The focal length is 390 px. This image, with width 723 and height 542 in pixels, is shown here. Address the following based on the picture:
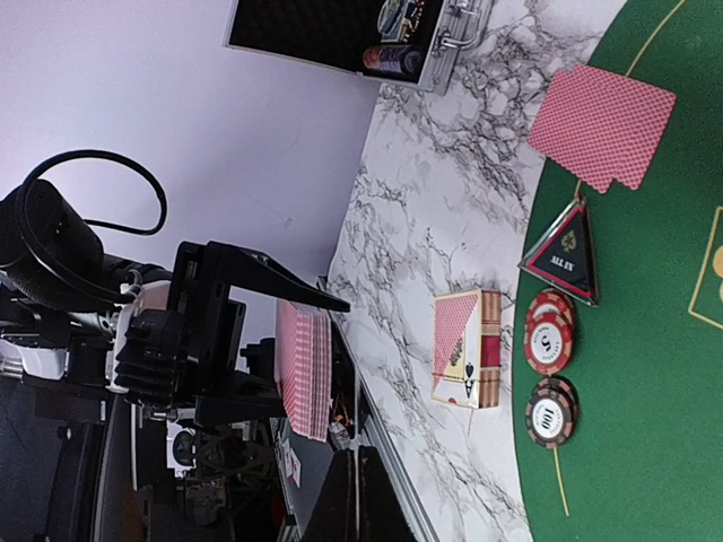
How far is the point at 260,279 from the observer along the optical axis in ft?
0.688

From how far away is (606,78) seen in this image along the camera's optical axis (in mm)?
195

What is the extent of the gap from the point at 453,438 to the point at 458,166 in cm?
25.1

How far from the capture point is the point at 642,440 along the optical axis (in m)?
0.155

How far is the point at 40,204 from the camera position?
16.0 centimetres

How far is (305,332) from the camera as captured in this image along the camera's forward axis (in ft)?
0.574

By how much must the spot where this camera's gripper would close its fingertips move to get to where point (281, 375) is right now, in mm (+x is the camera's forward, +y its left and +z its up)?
(128, 43, -11)

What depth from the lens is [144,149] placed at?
1.732 ft

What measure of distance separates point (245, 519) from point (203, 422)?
330.3 centimetres

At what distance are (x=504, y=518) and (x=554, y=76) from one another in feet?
1.102

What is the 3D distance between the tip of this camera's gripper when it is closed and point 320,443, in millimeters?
602

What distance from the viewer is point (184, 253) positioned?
0.677 ft

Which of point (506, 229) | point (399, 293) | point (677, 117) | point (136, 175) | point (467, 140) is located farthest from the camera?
point (136, 175)

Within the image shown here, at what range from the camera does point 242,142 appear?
1.894 feet

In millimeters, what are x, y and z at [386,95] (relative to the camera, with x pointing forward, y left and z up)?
(525, -50, 250)

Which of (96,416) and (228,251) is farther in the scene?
(96,416)

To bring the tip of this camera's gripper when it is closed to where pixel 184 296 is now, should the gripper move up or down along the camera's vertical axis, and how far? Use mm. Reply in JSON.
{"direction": "up", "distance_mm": 36}

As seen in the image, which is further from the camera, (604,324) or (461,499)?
(461,499)

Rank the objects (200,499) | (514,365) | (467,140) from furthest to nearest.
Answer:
(200,499), (467,140), (514,365)

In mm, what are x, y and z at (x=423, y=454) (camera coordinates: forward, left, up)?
(355, -71, -186)

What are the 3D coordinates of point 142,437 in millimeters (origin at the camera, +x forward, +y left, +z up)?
(892, 572, -463)

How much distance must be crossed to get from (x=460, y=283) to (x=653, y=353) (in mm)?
192

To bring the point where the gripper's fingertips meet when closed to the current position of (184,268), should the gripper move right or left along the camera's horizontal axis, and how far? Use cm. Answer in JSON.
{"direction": "left", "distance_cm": 9.7}

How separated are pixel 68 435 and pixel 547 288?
5.286 metres

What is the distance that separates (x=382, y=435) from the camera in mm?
439

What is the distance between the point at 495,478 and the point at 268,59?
598 mm

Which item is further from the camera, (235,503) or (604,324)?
(235,503)
